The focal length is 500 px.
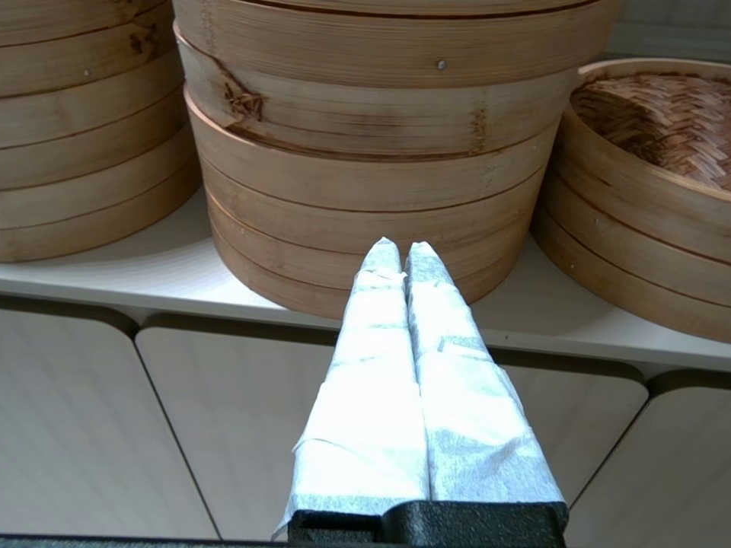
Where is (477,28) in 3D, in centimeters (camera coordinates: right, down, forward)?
(4.9, -10.9, 22.0)

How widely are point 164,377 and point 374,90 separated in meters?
0.328

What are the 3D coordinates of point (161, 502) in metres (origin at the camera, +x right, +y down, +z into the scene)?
(-0.276, 0.308, 0.653)

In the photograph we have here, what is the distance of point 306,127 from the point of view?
0.828 ft

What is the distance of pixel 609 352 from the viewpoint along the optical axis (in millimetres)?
355

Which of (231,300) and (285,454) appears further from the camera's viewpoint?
(285,454)

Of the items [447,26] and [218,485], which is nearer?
[447,26]

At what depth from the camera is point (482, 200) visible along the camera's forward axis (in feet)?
0.964

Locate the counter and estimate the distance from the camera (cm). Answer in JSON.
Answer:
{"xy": [175, 266], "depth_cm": 38.6}

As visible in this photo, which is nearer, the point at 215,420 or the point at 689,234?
the point at 689,234

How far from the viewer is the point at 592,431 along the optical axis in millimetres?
425

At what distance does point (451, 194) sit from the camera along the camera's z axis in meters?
0.282

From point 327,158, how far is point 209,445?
0.390 metres

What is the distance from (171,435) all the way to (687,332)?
483mm

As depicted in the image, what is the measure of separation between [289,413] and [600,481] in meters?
0.314

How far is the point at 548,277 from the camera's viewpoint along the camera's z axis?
38.9cm

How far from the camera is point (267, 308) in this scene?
0.358 meters

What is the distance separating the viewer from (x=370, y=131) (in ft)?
0.819
